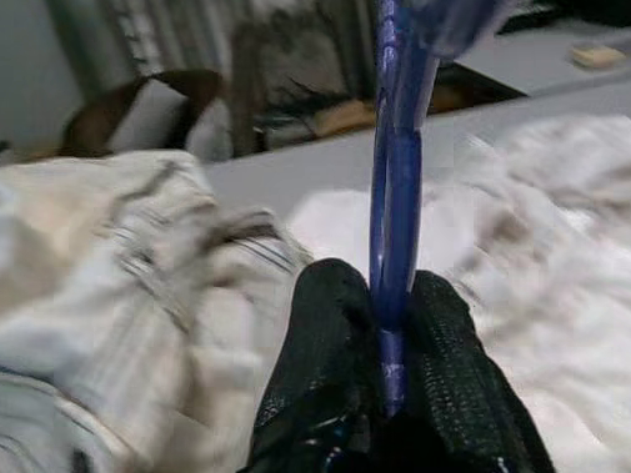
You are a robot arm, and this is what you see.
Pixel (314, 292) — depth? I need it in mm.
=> 81 mm
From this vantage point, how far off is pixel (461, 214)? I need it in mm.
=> 338 mm
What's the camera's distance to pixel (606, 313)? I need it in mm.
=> 285 mm
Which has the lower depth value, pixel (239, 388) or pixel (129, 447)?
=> pixel (129, 447)
